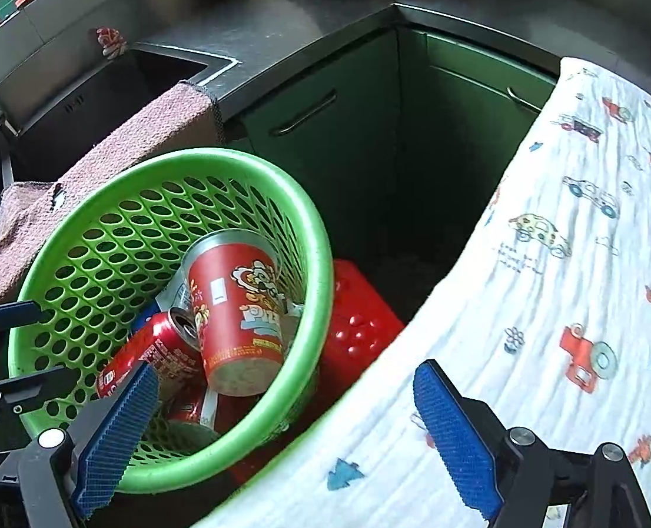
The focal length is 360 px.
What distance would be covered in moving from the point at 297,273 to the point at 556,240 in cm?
20.5

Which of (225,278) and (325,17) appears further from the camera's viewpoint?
(325,17)

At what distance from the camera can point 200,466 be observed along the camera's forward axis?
156 mm

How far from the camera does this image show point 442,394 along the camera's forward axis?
0.096 meters

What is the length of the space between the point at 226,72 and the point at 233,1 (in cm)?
37.8

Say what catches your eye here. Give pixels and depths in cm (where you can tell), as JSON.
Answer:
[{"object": "sink", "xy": [96, 102], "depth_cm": 59.0}, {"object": "cup", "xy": [236, 307], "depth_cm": 25.0}, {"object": "red plastic stool", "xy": [359, 320], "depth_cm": 45.4}, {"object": "car-print cloth", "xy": [608, 279]}, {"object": "basket", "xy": [314, 243], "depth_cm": 21.8}]

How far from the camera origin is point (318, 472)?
16.2cm

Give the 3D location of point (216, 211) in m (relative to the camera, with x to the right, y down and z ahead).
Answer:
(-0.103, -0.050, 0.331)

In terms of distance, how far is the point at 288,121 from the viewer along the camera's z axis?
0.491 meters

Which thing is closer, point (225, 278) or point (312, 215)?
point (312, 215)

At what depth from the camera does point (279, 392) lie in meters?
0.173

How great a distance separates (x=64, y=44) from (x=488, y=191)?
95.4cm

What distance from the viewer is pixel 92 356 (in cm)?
30.0

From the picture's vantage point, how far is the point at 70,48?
1.771ft

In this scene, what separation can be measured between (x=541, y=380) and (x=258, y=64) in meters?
0.459

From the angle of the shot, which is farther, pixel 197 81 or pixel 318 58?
pixel 318 58

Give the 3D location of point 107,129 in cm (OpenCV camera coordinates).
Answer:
(-46.3, -29.8, 64.1)

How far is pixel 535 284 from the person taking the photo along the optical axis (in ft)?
0.646
